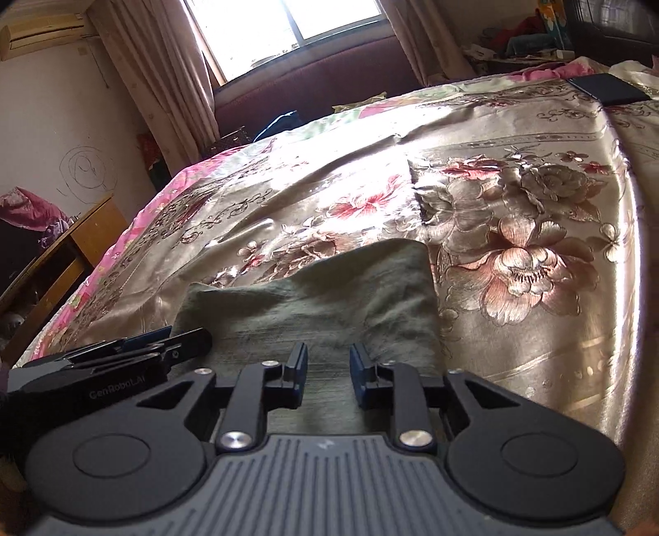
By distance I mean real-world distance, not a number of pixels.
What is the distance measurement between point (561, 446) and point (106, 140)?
2611mm

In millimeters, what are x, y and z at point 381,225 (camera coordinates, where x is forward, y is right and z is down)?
(295, 56, -49)

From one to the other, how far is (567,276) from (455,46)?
193.7cm

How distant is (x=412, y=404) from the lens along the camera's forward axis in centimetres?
6.8

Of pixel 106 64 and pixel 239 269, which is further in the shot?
pixel 106 64

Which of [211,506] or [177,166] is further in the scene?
[177,166]

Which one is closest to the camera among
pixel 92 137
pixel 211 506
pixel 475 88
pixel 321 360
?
pixel 211 506

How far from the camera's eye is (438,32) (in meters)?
1.33

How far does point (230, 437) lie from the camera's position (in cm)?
5.5

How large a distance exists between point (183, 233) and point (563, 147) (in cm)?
64.4

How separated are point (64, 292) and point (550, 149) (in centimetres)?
155.9

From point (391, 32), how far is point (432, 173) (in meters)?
1.92

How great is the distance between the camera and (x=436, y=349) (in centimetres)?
14.4

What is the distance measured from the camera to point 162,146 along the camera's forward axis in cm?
197.4

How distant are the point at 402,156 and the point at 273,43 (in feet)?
7.34

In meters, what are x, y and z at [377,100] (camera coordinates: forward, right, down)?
(1.563, 0.309, -1.019)

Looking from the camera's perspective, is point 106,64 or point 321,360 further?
point 106,64

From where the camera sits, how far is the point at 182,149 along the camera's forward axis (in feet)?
6.56

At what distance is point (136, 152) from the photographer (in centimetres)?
203.0

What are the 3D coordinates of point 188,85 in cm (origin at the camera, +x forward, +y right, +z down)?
(174.9, -98.3, -137.6)

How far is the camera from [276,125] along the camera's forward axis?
1.62 meters

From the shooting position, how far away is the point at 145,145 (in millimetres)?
2044

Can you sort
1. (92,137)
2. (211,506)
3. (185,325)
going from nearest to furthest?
(211,506) < (185,325) < (92,137)
